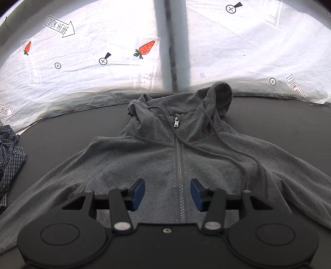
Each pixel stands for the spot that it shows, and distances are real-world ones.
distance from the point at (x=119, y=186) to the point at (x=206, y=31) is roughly 428 mm
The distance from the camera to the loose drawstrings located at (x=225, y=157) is 250 mm.
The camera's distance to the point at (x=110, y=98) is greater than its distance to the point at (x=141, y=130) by 182 mm.
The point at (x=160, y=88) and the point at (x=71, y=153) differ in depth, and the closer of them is the point at (x=71, y=153).
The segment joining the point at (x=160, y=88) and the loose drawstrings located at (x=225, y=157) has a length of 322 mm.
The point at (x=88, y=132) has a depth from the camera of 394 mm.
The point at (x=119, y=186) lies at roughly 236 mm from the camera.
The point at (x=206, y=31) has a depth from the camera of 333 mm.
